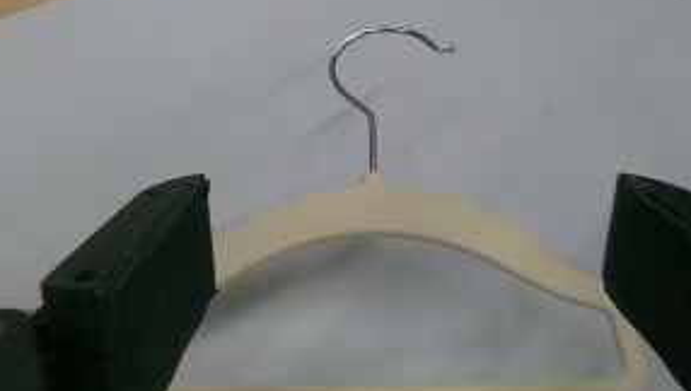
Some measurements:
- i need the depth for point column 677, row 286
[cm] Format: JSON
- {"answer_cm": 7.8}
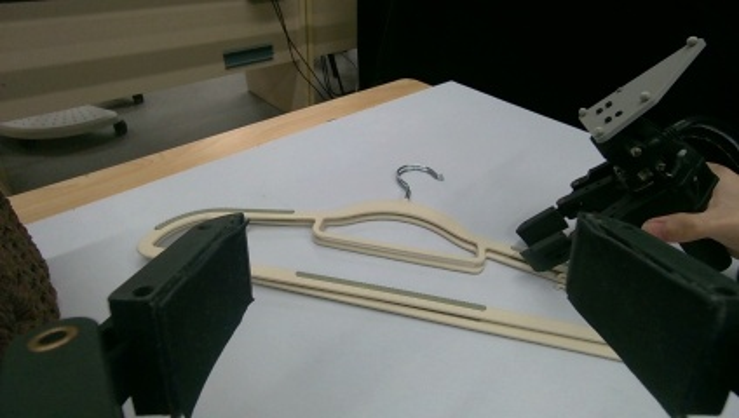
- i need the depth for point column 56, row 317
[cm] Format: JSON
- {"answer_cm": 25.5}
